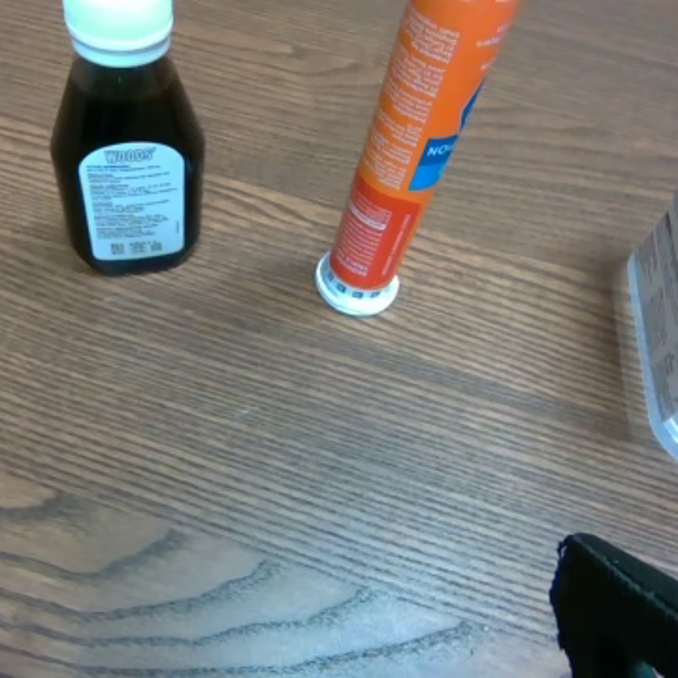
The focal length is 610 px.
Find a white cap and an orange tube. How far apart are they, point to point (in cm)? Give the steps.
White cap: at (121, 29), depth ≈ 16.7 cm
Orange tube: at (452, 29), depth ≈ 15.3 cm
Difference in the image plane ≈ 8.7 cm
Depth difference = 16.7 − 15.3 = 1.4 cm
Total distance = √(difference in the image plane² + depth difference²) = √(8.7² + 1.4²) = 8.8 cm
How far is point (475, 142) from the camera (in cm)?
32.1
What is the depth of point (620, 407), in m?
0.238
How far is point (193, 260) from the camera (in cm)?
25.5
